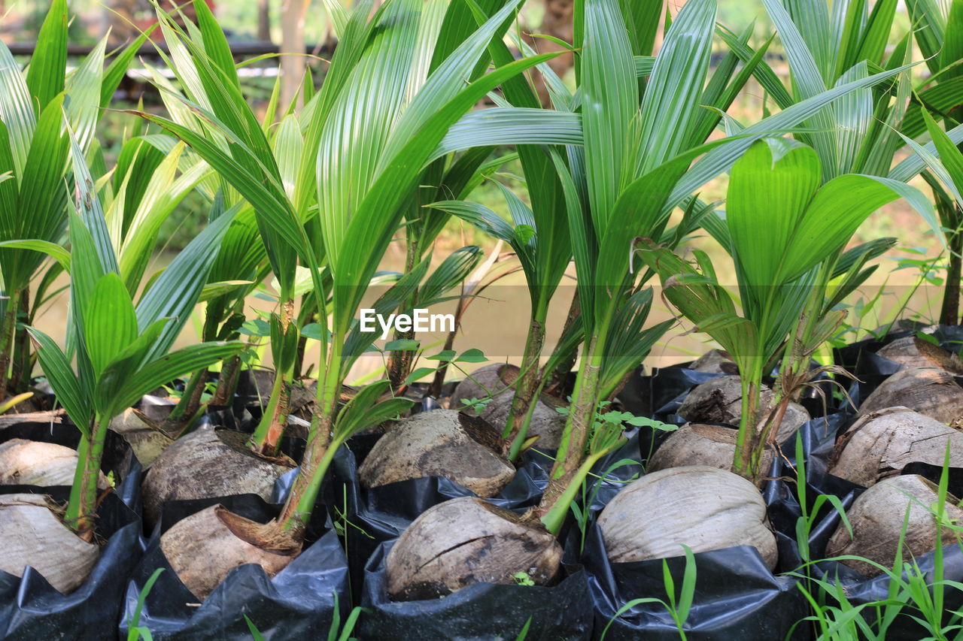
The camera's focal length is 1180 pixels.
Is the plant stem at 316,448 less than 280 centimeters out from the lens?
yes
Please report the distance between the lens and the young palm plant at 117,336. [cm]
Approximately 139.0 centimeters.
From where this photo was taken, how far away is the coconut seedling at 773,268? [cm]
Close to 144.2 centimeters.
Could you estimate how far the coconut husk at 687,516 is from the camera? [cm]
It's about 146.1 centimeters away.
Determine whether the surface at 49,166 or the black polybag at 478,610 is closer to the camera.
The nearer one is the black polybag at 478,610.
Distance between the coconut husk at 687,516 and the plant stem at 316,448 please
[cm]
Close to 46.9 centimeters.
